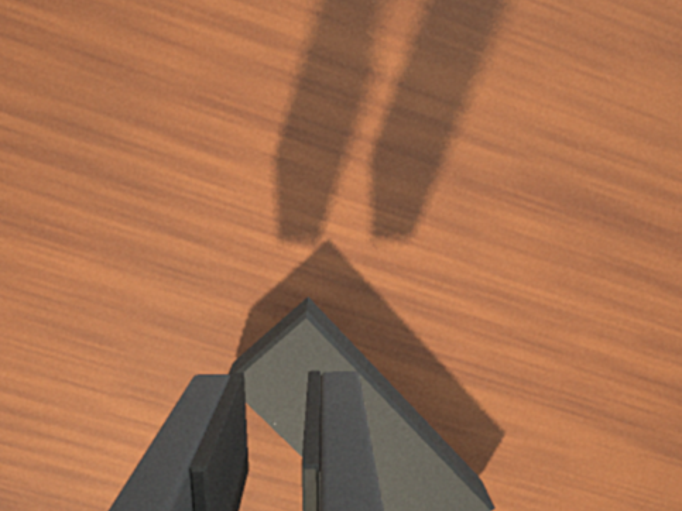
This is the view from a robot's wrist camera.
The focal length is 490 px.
Relative to the camera, the surface at (93, 227) sits at a depth of 5 inches.
In camera coordinates, the block located at (401, 436) has a depth of 5 inches.
distance from the block located at (401, 436) to the surface at (589, 2) is roughly 5 inches
The distance from the camera to the surface at (95, 164) comes out to 5 inches.
The surface at (455, 360) lies at roughly 5 inches from the camera.
From the surface at (93, 227) to the surface at (455, 360) it is 4 inches.
